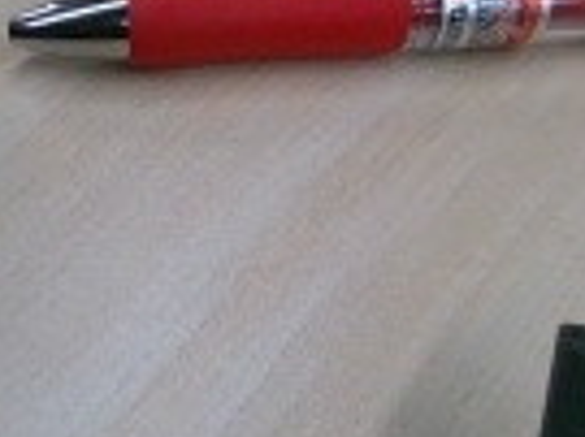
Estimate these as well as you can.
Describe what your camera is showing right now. A pen with a red grip and a dark, shiny tip lies along the top of the view on a pale surface with a wood-like grain. A dark object pokes into the lower right corner, and the rest of the surface is empty.
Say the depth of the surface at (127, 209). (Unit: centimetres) 11.9 cm
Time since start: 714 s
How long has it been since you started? It has been 714 seconds since I started.
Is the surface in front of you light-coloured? Yes, it is.
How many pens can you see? I can see one pen.
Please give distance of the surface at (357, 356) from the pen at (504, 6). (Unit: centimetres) 5.7 cm
